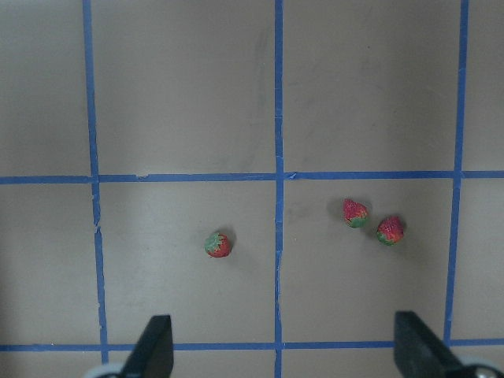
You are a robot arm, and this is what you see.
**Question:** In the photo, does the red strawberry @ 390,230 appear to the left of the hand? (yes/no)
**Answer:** no

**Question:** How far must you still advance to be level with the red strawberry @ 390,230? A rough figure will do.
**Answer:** 299 mm

